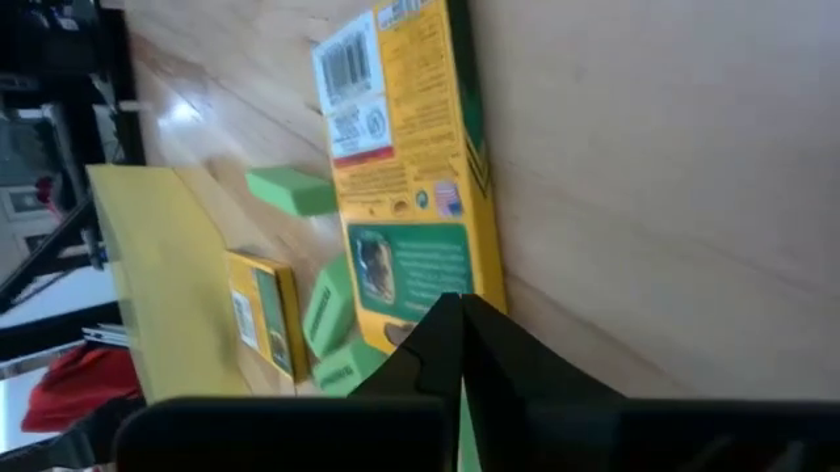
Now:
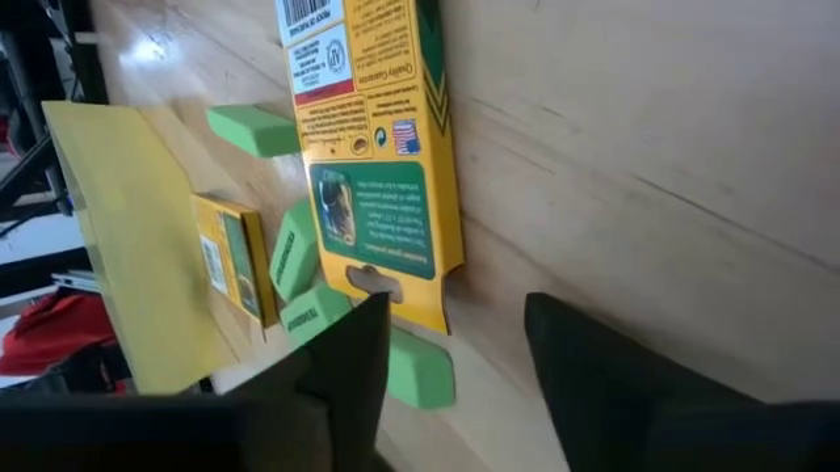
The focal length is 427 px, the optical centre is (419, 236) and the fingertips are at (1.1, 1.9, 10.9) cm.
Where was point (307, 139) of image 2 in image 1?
[346, 200]
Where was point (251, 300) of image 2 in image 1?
[282, 356]
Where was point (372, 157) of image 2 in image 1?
[413, 219]
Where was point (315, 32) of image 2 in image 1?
[356, 102]
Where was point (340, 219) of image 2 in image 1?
[379, 278]
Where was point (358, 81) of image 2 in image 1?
[399, 148]
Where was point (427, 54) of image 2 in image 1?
[468, 124]
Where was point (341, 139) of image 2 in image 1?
[381, 201]
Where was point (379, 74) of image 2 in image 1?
[421, 141]
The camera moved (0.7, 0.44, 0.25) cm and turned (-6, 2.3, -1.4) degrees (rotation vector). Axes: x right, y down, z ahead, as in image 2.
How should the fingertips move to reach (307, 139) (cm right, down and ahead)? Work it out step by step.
Match in image 1: (346, 200)
Lens distortion: small
Without the rotation = (346, 200) rotated by (6, -2.3, 1.4) degrees = (328, 152)
Shift in x = 328 − 307 = 21 px
Pixels from centre = 328 − 419 = -91 px
Depth = (focal length × move right − pixels from centre × move ahead) / shift = (427 × 0.7 − (-91) × 0.25) / 21 = (298.9 − (-22.75)) / 21 = 321.65 / 21 = 15.3 cm
Right of the camera = (x − centre x) × depth / focal length = (307 − 419) × 15.3 / 427 = -4.0 cm
Down from the camera = (y − centre y) × depth / focal length = (139 − 236) × 15.3 / 427 = -3.5 cm
Offset = (right, down, depth) − fingertips = (-4.0, -3.5, 15.3) − (1.1, 1.9, 10.9) = (-5.1, -5.4, 4.4) cm
Between the fingers? no
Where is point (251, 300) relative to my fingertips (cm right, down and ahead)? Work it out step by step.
Match in image 1: (282, 356)
Lens distortion: small
Without the rotation = (282, 356) rotated by (6, -2.3, 1.4) degrees = (264, 307)
Shift in x = 264 − 251 = 13 px
Pixels from centre = 264 − 419 = -155 px
Depth = (focal length × move right − pixels from centre × move ahead) / shift = (427 × 0.7 − (-155) × 0.25) / 13 = (298.9 − (-38.75)) / 13 = 337.65 / 13 = 26.0 cm
Right of the camera = (x − centre x) × depth / focal length = (251 − 419) × 26.0 / 427 = -10.2 cm
Down from the camera = (y − centre y) × depth / focal length = (300 − 236) × 26.0 / 427 = 3.9 cm
Offset = (right, down, depth) − fingertips = (-10.2, 3.9, 26.0) − (1.1, 1.9, 10.9) = (-11.3, 2.0, 15.1) cm
Between the fingers? no
